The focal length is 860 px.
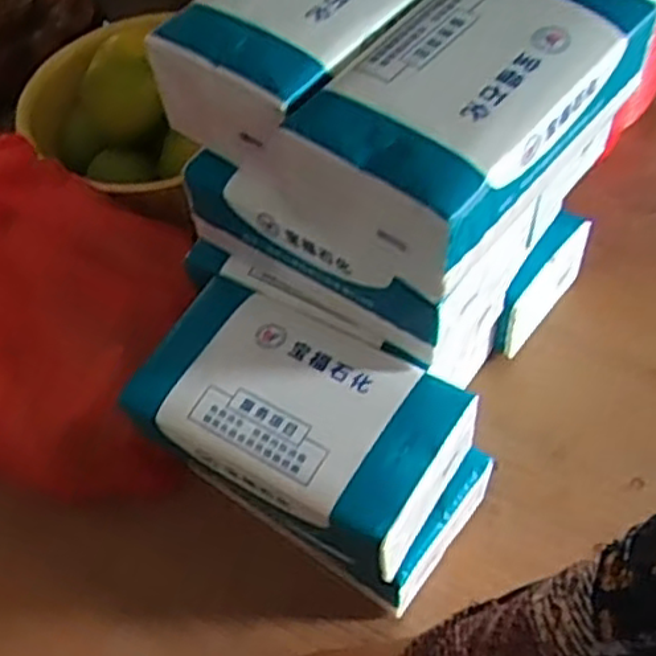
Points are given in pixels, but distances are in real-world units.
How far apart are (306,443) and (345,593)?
115mm

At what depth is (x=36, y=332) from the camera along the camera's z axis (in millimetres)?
472

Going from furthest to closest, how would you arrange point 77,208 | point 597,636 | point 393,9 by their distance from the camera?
point 77,208, point 393,9, point 597,636

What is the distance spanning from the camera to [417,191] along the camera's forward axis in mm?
336

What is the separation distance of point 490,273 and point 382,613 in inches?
7.61

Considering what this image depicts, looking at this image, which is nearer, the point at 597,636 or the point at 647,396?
the point at 597,636

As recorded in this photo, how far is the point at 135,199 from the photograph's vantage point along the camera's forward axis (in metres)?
0.553

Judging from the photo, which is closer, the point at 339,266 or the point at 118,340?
the point at 339,266

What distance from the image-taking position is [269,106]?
37.5 centimetres

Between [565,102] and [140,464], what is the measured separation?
0.940 feet

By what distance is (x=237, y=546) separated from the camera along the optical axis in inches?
18.62

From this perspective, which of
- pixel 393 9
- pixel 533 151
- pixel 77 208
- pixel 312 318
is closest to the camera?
pixel 533 151

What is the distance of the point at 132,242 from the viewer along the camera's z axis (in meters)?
0.507

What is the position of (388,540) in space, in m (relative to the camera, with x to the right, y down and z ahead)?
(0.027, 0.094, 0.377)

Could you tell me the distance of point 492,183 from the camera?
34.7 centimetres

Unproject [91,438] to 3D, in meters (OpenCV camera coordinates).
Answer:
(-0.132, 0.062, 0.471)

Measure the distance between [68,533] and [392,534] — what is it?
8.07 inches

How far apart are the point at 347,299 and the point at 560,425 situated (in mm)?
189

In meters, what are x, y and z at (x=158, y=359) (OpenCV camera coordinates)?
(-0.087, 0.016, 0.435)

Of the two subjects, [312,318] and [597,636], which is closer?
[597,636]

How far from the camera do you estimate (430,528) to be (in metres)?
0.435

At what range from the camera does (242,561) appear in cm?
47.2
